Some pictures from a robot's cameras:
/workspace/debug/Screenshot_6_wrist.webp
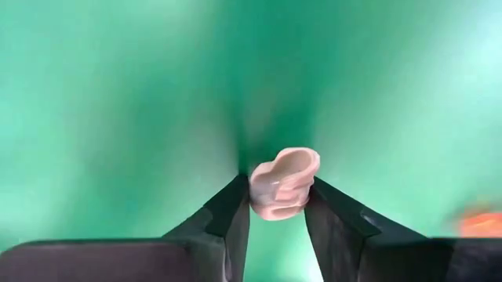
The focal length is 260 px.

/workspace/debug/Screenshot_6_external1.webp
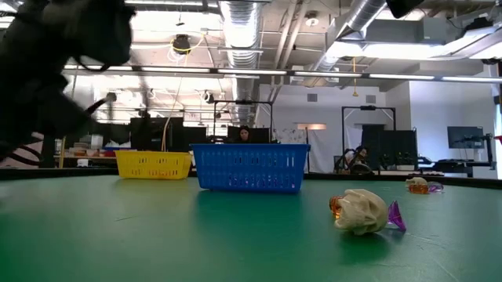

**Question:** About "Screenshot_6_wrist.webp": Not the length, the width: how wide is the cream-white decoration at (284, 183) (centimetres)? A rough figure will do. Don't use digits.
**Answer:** Two centimetres.

